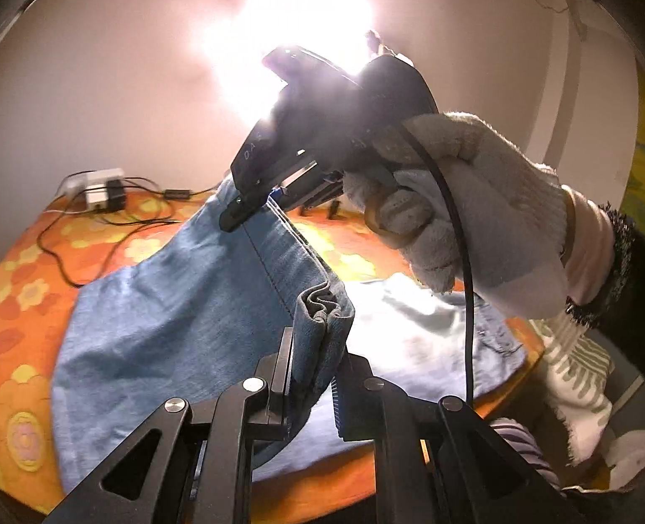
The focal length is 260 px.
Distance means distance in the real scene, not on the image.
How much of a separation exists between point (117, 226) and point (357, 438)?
451mm

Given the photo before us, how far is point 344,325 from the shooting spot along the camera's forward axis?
3.07 inches

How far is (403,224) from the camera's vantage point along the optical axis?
0.103 m

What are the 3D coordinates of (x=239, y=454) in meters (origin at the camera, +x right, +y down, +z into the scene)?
(-0.019, 0.045, 0.046)

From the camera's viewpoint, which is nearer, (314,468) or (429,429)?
(429,429)

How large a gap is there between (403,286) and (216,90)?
52.5cm

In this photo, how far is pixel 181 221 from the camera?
1.279 ft

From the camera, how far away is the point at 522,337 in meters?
0.443

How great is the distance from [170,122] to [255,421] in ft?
1.970

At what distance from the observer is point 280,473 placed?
0.455ft

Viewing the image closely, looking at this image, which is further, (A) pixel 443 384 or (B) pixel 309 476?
(A) pixel 443 384

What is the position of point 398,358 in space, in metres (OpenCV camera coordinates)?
(0.087, 0.108, 0.270)

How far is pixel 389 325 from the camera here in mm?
311

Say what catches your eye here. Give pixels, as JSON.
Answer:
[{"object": "black cable", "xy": [467, 282]}, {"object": "orange flowered desk", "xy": [21, 283]}]

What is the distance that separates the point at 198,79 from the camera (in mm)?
393

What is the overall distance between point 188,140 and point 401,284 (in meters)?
0.520

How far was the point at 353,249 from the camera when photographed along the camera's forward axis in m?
0.493

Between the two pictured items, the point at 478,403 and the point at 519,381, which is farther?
the point at 519,381
